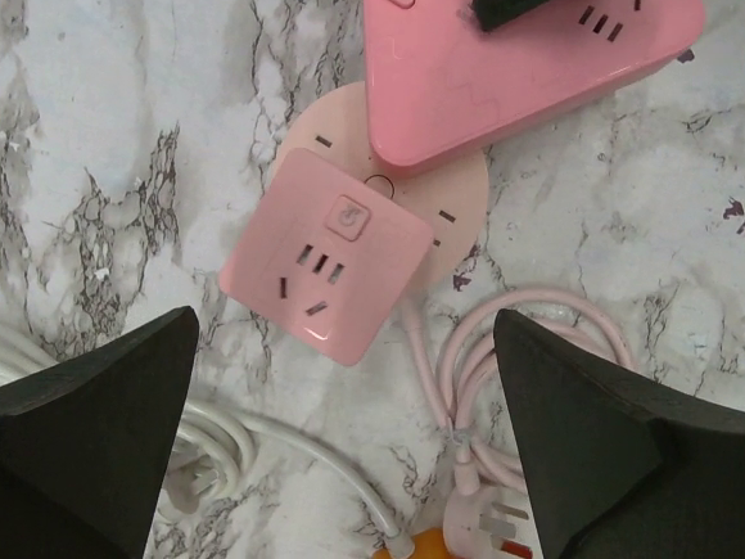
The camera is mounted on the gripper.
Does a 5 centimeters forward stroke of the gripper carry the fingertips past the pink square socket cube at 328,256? yes
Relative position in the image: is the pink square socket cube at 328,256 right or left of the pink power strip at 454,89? left
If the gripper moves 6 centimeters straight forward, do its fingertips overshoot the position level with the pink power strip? no
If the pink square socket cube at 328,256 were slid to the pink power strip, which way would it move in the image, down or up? up
